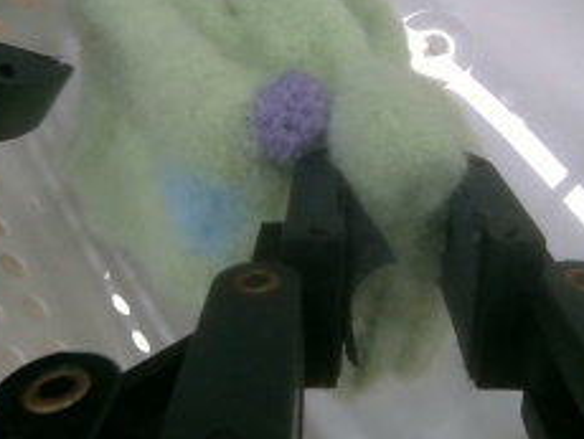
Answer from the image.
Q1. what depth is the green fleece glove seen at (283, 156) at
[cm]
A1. The green fleece glove seen at (283, 156) sits about 9.0 cm away.

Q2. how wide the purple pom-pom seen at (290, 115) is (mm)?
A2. Just about 14 mm.

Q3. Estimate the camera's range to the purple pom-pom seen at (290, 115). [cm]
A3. The depth is 8.9 cm.

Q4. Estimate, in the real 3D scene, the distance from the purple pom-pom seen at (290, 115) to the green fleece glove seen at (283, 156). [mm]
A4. Roughly 7 mm.

